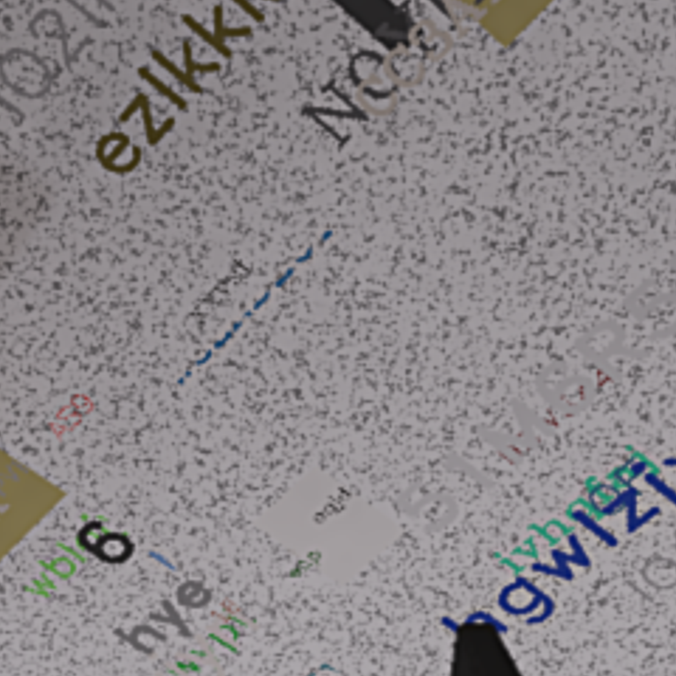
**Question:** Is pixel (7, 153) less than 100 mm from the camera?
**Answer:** No.

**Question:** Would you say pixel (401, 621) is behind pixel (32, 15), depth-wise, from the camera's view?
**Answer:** Yes.

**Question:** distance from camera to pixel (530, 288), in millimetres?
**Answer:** Around 300 mm.

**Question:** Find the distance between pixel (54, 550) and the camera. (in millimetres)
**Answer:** Around 321 mm.

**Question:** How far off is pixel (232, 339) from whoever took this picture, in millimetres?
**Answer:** Around 297 mm.

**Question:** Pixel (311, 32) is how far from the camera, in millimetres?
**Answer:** Around 264 mm.

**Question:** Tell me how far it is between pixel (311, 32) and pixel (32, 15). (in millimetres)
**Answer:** Around 57 mm.

